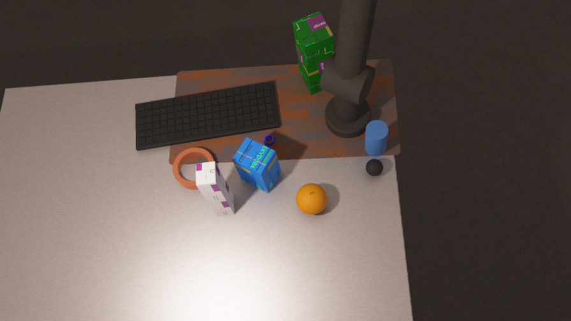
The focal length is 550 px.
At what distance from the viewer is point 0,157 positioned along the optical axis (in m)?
1.41

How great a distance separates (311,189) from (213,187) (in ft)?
0.74

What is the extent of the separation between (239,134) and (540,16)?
156.3cm

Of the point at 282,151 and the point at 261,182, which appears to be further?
the point at 282,151

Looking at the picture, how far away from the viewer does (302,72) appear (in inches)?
54.25

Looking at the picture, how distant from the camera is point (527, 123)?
2.08 m

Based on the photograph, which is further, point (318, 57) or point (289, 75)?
point (289, 75)

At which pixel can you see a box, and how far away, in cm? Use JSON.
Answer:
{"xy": [215, 188], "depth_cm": 112.6}

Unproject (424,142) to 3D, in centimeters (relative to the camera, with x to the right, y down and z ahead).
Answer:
(52.7, -6.6, 209.3)

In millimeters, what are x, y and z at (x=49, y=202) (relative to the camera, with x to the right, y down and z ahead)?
(-571, 103, 1339)

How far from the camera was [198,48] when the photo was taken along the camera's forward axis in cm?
238.5

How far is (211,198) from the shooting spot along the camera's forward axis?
1.17 metres

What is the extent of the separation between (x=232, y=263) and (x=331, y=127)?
1.280ft

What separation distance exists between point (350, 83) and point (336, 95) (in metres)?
0.07

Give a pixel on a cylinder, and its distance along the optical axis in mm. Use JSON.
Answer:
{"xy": [376, 137], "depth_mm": 1220}

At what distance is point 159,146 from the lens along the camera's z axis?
1361 mm

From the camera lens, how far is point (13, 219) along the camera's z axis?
4.366 feet

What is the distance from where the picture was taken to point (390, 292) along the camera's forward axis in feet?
3.83
